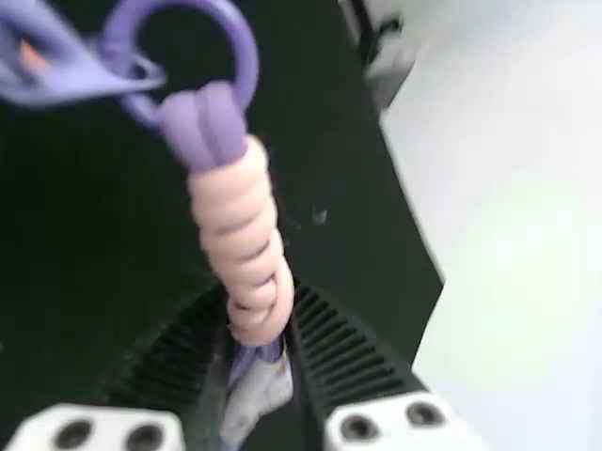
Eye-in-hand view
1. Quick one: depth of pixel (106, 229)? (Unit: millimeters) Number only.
266
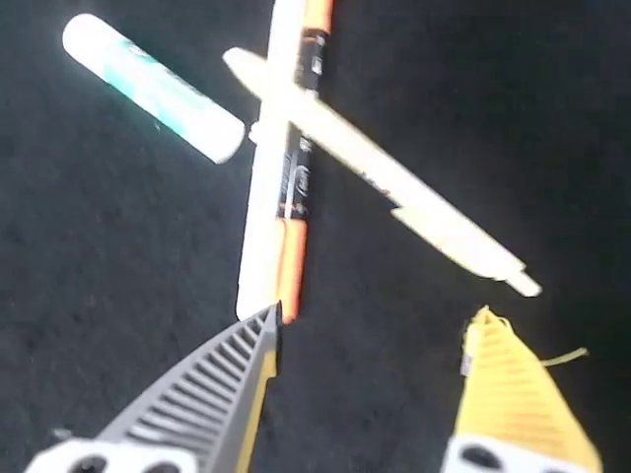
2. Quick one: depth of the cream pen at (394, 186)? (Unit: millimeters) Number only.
185
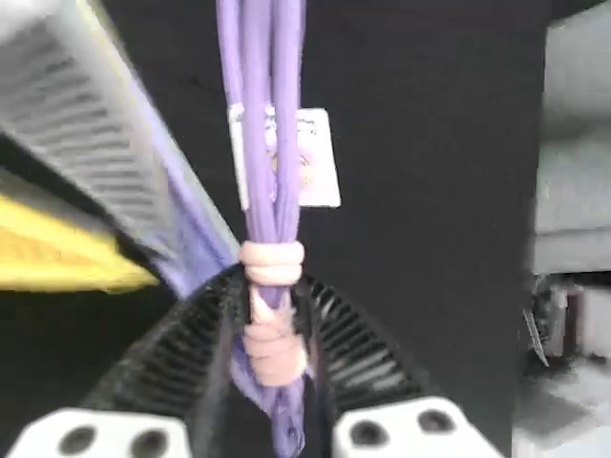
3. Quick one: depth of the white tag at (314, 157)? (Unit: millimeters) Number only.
342
